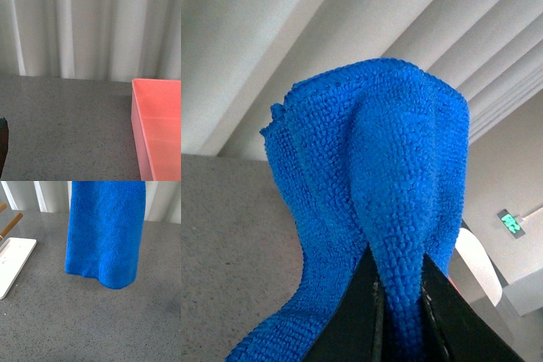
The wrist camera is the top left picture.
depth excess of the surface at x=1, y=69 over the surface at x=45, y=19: 10.8cm.
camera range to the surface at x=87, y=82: 69.8cm.
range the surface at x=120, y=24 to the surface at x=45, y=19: 21.9cm.
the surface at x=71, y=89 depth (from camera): 66.3cm.
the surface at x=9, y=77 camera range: 71.6cm.
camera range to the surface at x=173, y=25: 63.2cm.
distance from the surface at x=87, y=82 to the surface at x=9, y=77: 24.8cm.
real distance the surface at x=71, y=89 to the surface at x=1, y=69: 27.6cm.
